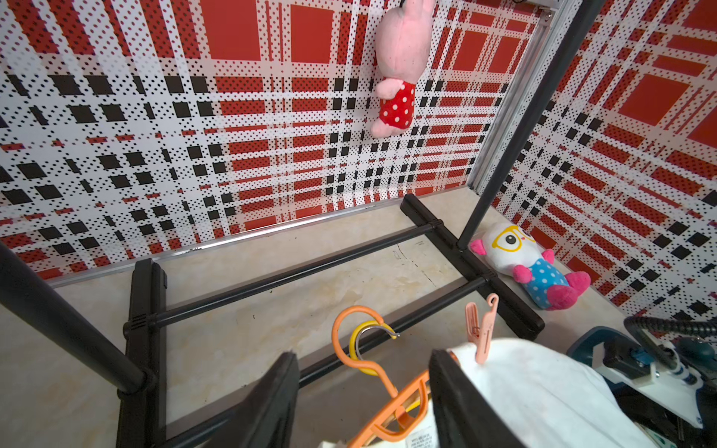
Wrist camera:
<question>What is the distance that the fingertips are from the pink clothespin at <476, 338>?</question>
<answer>214 millimetres in a straight line.</answer>
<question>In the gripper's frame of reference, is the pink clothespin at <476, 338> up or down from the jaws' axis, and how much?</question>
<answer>Move 131 millimetres down.</answer>
